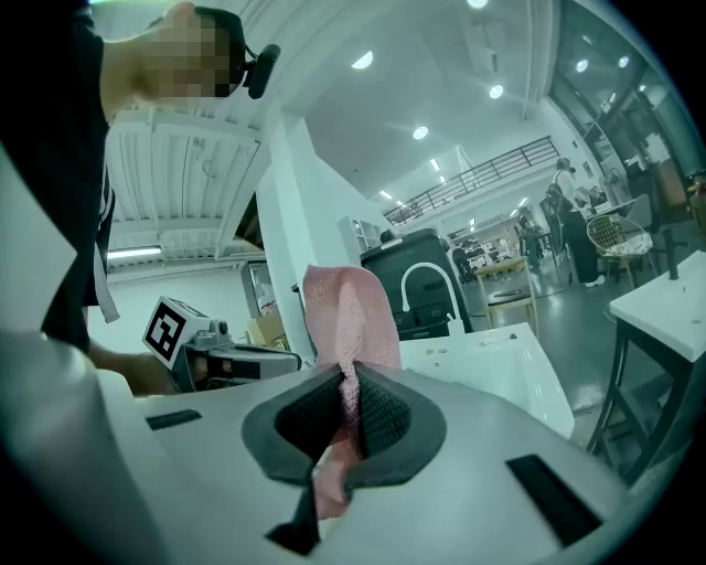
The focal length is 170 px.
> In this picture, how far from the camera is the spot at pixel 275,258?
The spot at pixel 275,258 sits about 161.0 cm away.
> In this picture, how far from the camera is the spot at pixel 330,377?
The spot at pixel 330,377 sits about 8.5 cm away.
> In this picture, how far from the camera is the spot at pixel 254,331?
The spot at pixel 254,331 sits about 158.7 cm away.
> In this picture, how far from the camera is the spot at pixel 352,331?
The spot at pixel 352,331 sits about 10.8 cm away.
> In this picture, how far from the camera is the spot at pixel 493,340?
The spot at pixel 493,340 sits about 47.2 cm away.
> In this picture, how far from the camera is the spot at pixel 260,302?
The spot at pixel 260,302 sits about 219.6 cm away.
